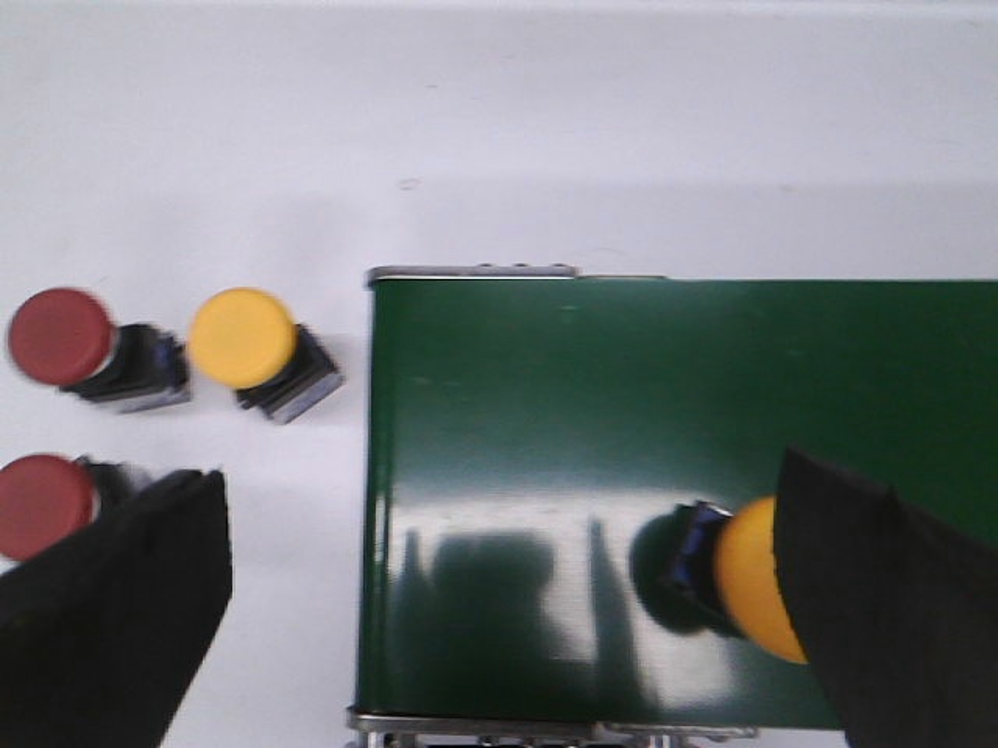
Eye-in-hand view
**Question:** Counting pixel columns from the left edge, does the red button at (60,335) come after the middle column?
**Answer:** no

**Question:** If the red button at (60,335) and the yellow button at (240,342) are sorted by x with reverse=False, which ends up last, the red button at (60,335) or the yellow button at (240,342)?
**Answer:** the yellow button

